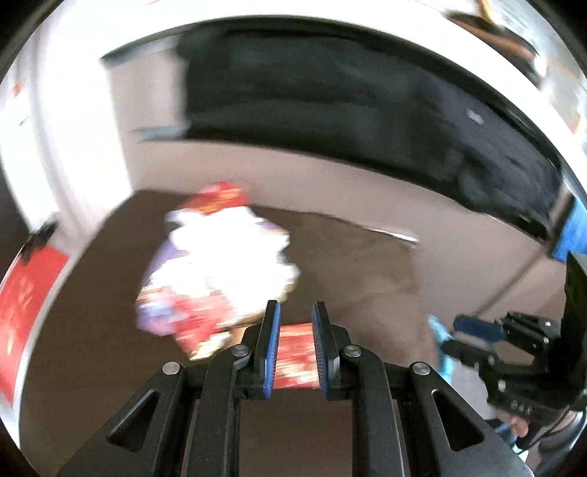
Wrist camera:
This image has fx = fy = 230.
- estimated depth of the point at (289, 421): 0.159 meters
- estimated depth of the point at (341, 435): 0.152 meters
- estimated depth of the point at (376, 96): 0.196 meters
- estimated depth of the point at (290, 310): 0.240 meters
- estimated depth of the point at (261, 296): 0.232 meters
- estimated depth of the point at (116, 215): 0.305 meters
